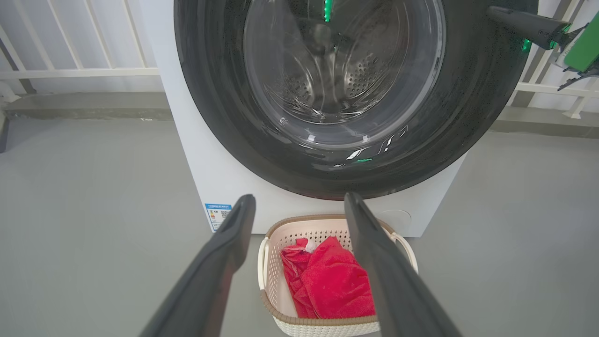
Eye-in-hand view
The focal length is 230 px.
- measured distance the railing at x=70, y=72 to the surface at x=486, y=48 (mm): 1635
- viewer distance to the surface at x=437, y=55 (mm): 353
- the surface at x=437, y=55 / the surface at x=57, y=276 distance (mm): 947
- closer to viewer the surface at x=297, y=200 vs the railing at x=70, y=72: surface at x=297, y=200
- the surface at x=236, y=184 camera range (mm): 516
